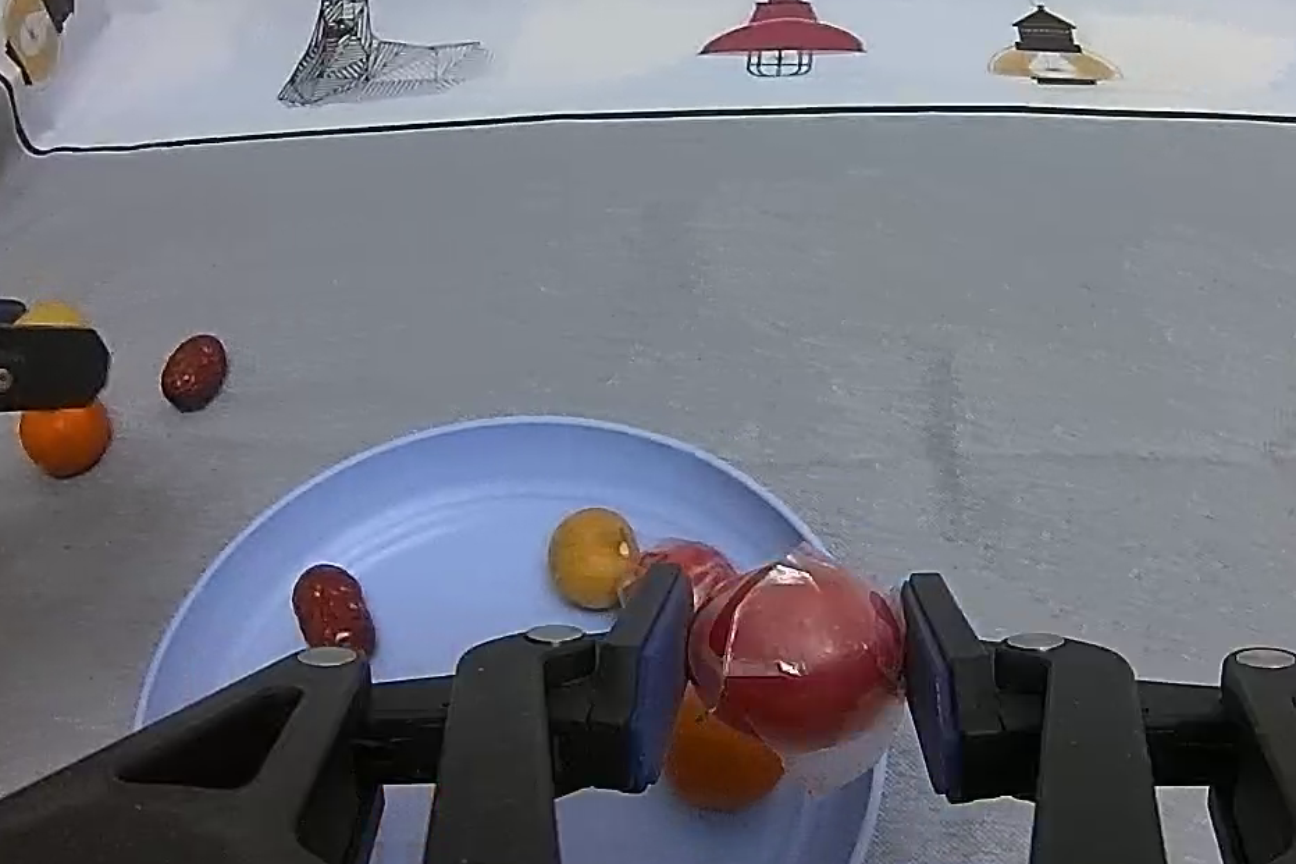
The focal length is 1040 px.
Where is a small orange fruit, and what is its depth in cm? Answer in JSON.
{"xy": [60, 444], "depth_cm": 31.2}
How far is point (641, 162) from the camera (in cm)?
45.1
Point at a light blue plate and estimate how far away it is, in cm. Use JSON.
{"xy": [440, 519], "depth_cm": 30.4}
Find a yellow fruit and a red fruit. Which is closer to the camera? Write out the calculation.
Yellow fruit: pixel (594, 550), depth: about 27.8 cm
Red fruit: pixel (803, 650), depth: about 12.9 cm
Depths: 12.9 < 27.8
Closer to the camera: red fruit
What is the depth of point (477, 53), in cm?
52.9
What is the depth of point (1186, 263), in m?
0.392
